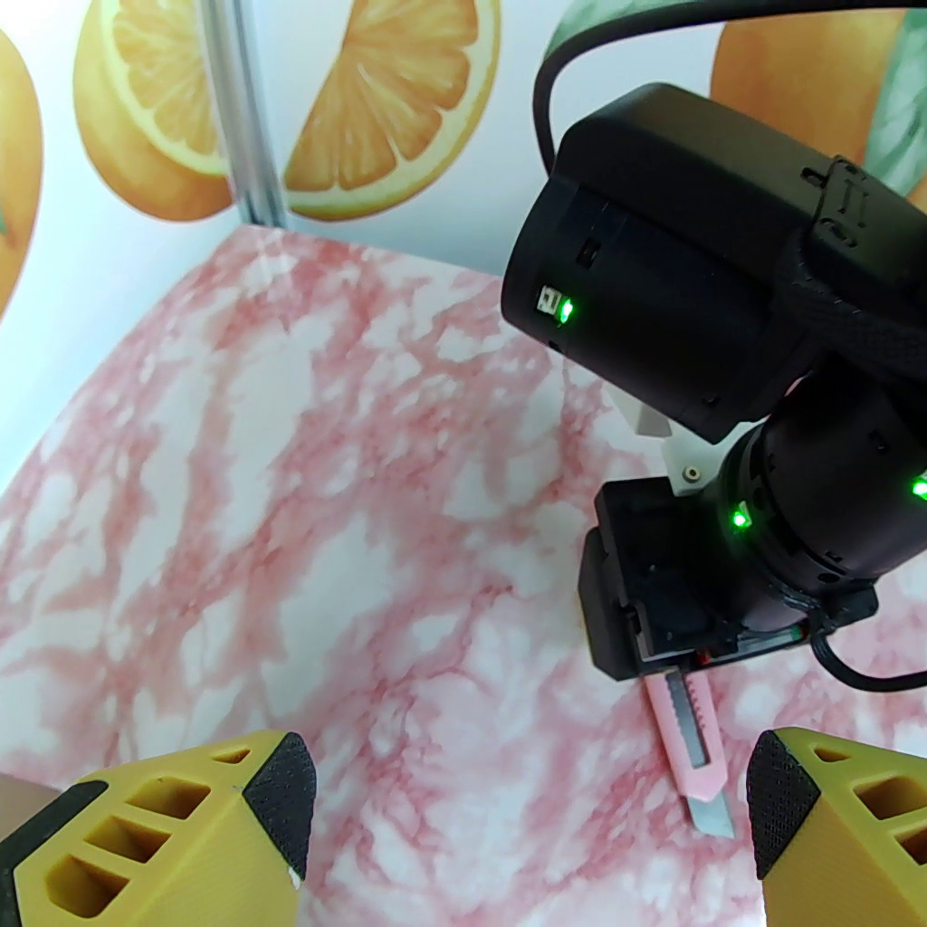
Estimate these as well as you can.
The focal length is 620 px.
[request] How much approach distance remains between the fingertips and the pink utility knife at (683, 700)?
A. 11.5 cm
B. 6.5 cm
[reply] A.
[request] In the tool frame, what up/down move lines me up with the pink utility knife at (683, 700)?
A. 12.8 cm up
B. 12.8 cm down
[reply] B.
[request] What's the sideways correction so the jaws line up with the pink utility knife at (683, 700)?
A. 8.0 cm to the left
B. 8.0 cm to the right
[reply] B.
